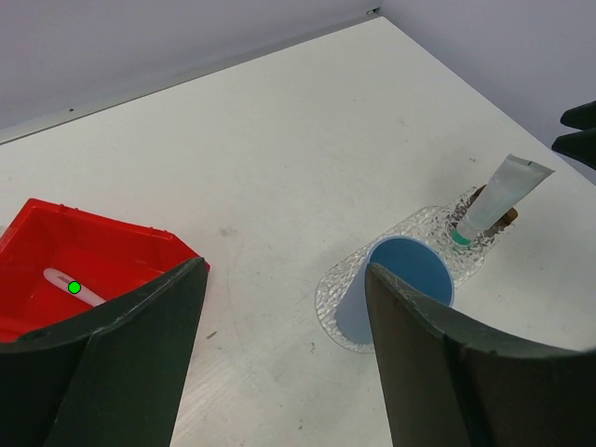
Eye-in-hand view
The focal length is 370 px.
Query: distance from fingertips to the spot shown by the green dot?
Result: 31.3 cm.
